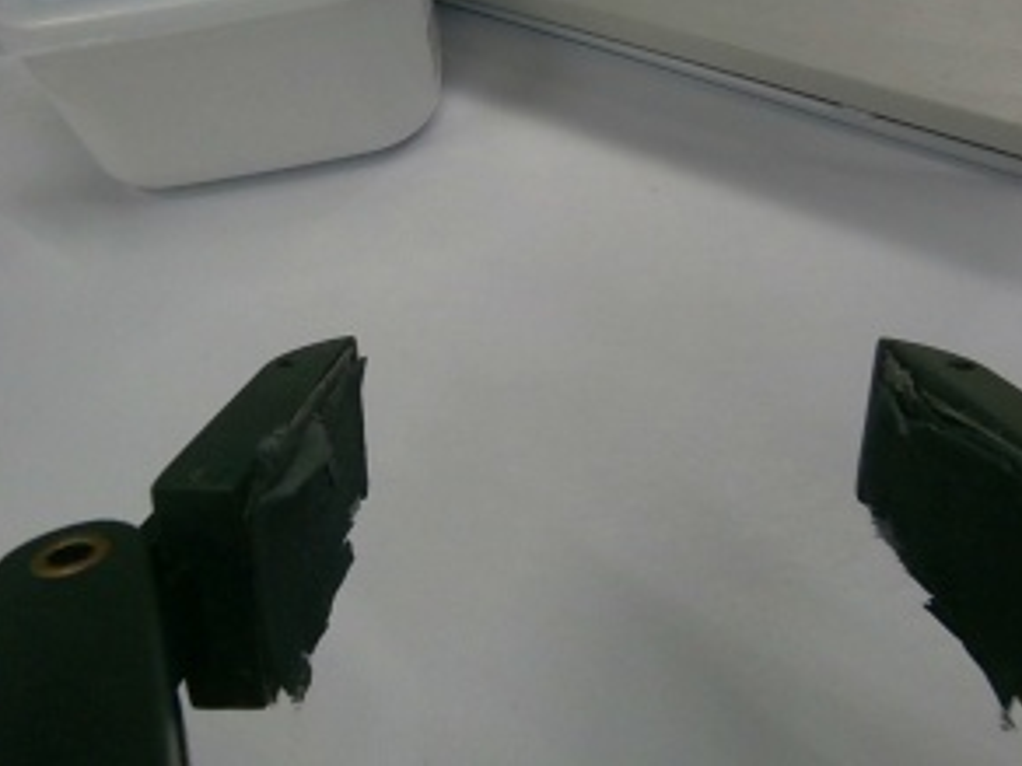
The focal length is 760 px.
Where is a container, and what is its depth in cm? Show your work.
Pixel: (215, 47)
Opposite edges: (8, 57), (439, 57)
Size in pixels = 439 − 8 = 431 px
Actual size ≈ 11.7 cm
Depth = focal length × actual size ÷ size in pixels = 760 × 11.7 ÷ 431 = 20.6 cm
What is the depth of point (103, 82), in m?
0.211
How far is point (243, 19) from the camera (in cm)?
20.1
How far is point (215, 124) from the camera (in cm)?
22.8
